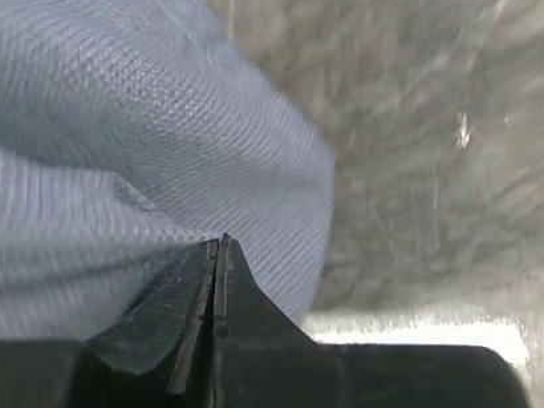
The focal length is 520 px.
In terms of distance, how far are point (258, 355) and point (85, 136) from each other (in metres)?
0.119

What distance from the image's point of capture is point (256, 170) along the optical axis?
0.176 metres

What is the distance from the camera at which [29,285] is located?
0.398ft

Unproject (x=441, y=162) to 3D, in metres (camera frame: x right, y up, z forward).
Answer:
(0.085, 0.021, 0.268)

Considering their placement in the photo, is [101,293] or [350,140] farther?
[350,140]

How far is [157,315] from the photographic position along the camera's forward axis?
88mm

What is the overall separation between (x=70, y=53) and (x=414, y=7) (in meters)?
0.195

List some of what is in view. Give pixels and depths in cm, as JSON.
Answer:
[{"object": "pillowcase", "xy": [3, 95], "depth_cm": 12.4}]

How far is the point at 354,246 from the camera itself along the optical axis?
29.9 cm

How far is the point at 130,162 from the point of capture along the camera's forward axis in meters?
0.148

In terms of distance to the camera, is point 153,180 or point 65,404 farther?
point 153,180

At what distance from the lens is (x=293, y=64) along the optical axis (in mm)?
311

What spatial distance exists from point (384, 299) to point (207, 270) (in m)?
0.196

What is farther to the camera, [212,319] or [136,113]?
[136,113]

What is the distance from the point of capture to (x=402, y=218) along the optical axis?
0.922 ft

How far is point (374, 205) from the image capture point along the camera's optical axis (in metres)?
0.290

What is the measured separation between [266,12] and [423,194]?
0.146 metres

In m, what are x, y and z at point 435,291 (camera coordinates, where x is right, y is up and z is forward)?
(0.084, -0.045, 0.275)
